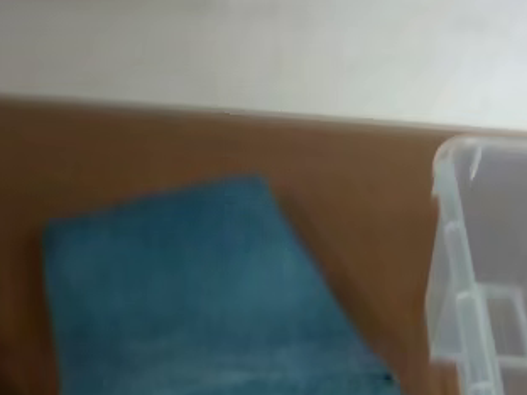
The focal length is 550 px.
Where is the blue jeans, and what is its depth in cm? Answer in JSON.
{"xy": [230, 394], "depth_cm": 31.1}
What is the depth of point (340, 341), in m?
0.348
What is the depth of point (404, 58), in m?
0.571
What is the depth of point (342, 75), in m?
0.592
